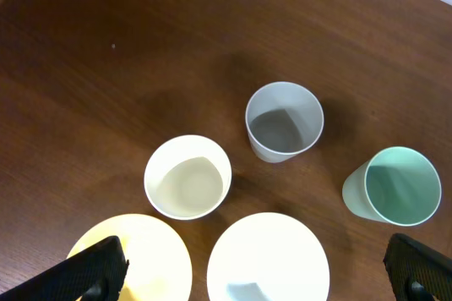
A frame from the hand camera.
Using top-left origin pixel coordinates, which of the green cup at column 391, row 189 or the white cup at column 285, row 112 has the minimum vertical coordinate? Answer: the white cup
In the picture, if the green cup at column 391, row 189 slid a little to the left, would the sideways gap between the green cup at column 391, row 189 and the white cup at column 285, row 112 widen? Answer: no
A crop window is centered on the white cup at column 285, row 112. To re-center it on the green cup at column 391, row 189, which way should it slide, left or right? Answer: right
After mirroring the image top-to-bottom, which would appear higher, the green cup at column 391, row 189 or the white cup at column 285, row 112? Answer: the green cup
